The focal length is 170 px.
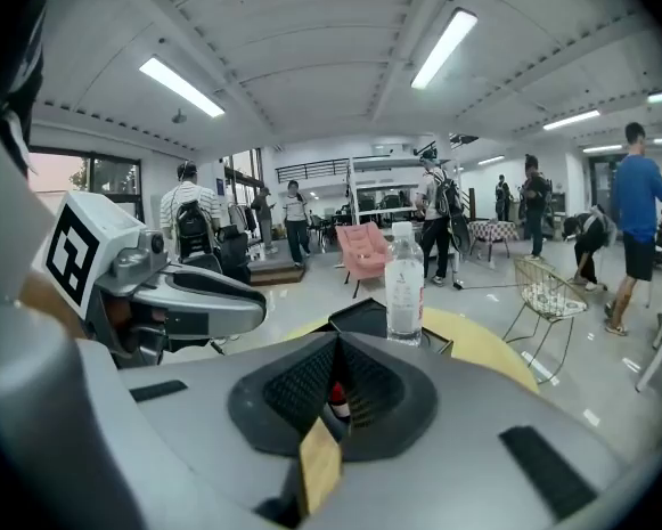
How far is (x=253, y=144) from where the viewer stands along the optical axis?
292.1 cm

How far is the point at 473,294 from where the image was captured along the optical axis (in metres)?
1.667

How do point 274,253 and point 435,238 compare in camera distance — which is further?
point 274,253

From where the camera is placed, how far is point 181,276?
0.465 ft

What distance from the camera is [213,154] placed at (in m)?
2.979

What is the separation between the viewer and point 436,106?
2.121 m

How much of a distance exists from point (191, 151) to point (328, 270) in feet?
13.378

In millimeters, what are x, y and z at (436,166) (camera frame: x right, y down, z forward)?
(1292, -1176, 1690)

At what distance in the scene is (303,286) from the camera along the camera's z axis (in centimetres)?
272.6

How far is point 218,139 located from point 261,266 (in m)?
2.882

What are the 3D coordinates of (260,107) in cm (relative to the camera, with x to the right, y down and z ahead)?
(-117.2, -250.8, 202.6)

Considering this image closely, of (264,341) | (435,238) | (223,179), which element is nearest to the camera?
(264,341)

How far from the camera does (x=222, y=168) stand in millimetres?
4073

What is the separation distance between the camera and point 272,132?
107.54 inches

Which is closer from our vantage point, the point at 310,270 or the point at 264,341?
the point at 264,341

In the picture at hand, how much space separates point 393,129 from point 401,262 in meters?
3.870

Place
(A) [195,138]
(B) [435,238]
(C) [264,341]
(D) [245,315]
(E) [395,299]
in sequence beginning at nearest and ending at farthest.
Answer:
(D) [245,315]
(E) [395,299]
(C) [264,341]
(B) [435,238]
(A) [195,138]

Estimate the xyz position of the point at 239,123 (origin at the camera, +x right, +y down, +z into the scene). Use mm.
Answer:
(-1698, -2539, 2344)

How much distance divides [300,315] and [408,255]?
6.171ft

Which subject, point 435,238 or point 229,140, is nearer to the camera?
point 435,238

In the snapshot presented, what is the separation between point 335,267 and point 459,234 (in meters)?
2.257

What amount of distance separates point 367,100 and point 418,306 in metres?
3.429

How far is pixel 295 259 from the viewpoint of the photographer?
11.752 ft
